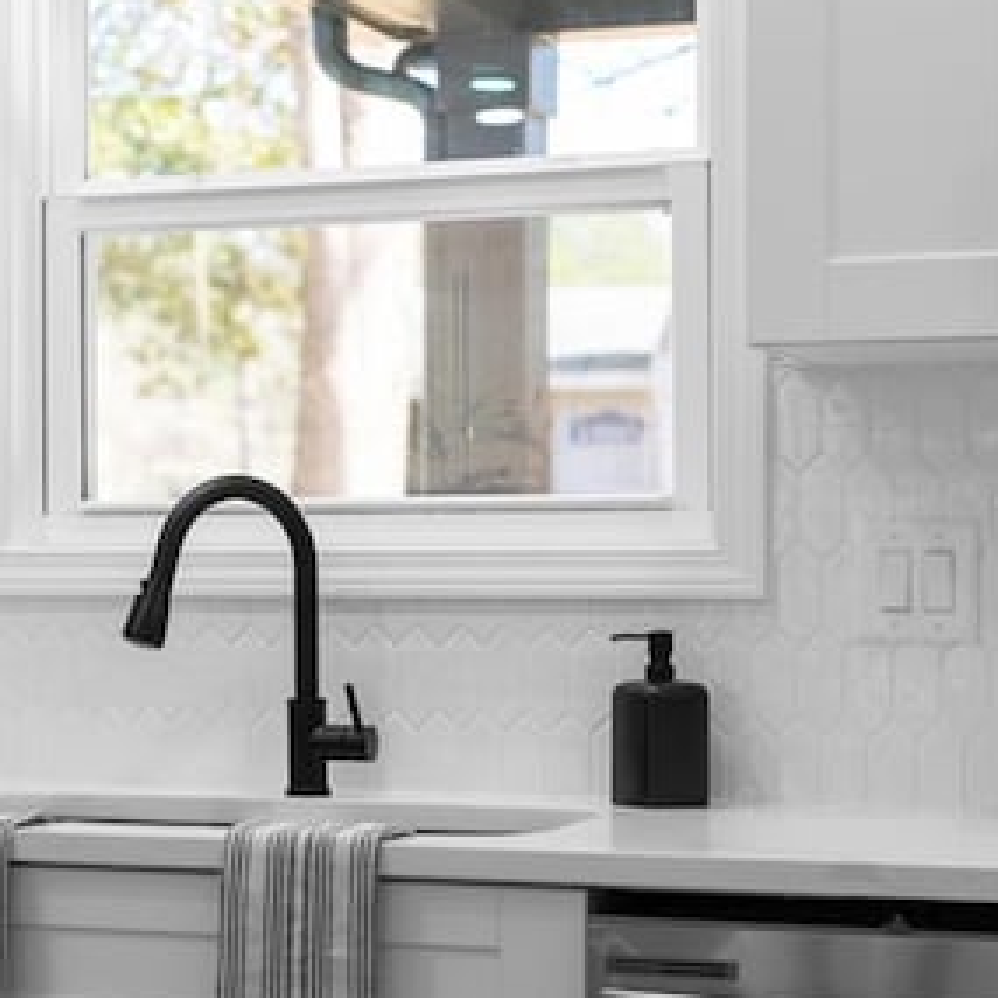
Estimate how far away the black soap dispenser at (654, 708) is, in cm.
288.1
